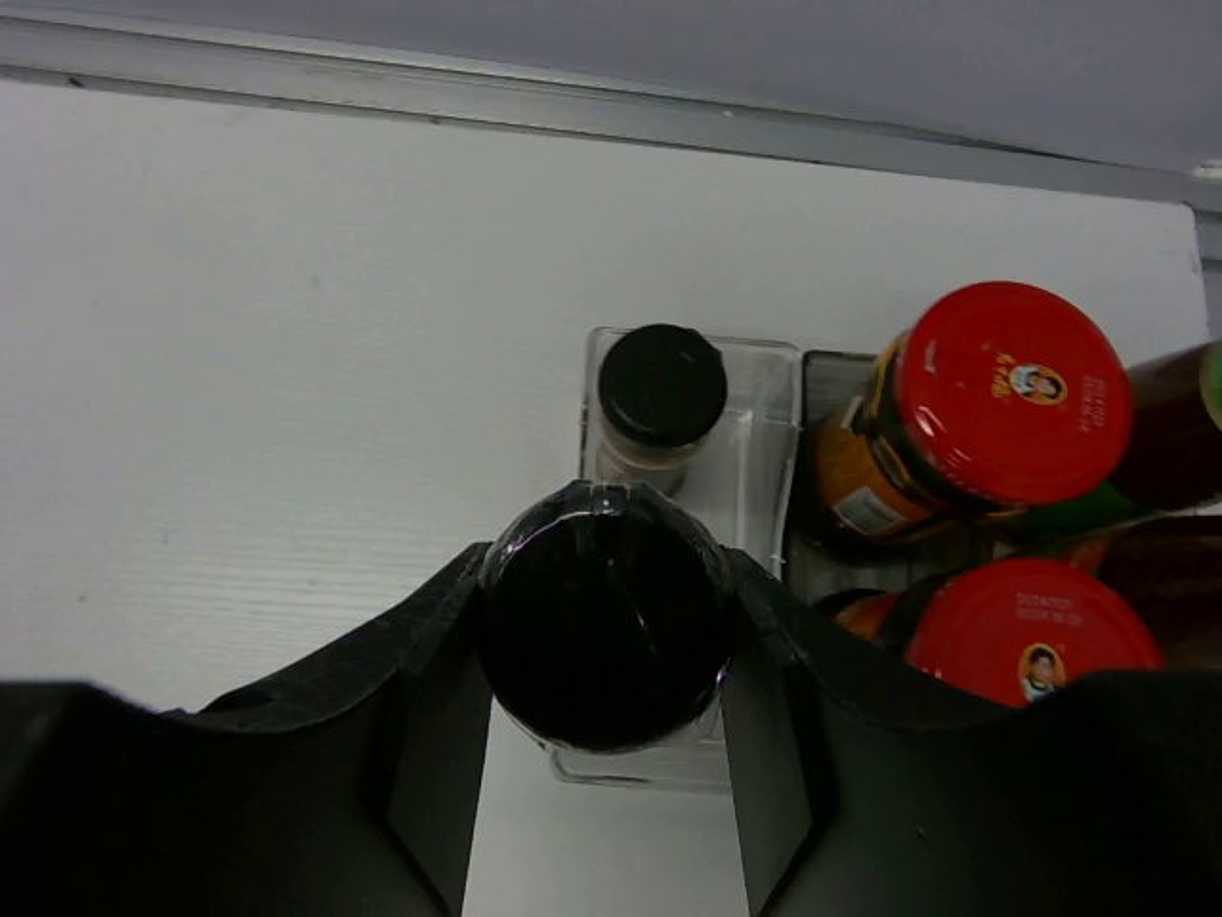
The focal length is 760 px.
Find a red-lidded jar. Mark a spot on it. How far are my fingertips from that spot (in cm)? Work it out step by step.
Where the fingertips would meet: at (604, 561), depth ≈ 14.9 cm
Red-lidded jar: at (995, 409), depth ≈ 20.2 cm
Ahead = object depth - fingertip depth = 20.2 - 14.9 = 5.3 cm
Right of the fingertips ≈ 10.6 cm
Down from the fingertips ≈ -3.3 cm
Distance = √(ahead² + right² + down²) = √(5.3² + 10.6² + (-3.3)²) = 12.3 cm
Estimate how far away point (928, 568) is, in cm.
31.6
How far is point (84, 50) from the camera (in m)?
0.378
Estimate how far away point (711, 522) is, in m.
0.329
